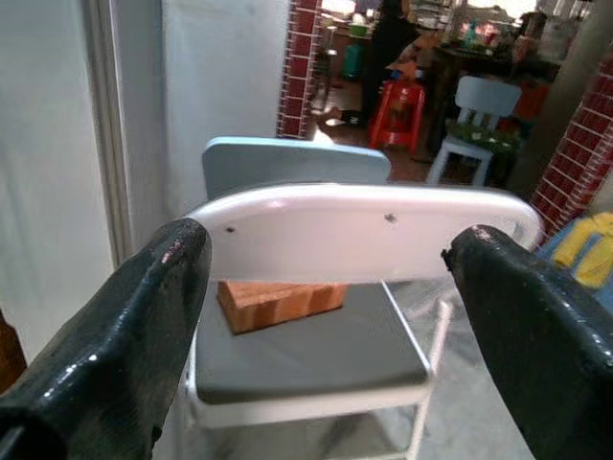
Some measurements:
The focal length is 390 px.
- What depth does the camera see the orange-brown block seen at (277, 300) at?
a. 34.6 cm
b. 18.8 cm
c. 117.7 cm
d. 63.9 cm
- d
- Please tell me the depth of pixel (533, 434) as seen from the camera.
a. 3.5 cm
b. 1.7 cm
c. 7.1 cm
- c
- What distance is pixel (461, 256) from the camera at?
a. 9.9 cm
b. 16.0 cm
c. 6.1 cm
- a
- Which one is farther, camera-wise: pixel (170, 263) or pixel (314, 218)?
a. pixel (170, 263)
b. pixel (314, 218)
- b
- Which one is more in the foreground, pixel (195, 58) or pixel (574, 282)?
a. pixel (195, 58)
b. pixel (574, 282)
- b
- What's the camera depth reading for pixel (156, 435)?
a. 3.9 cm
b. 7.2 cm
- b
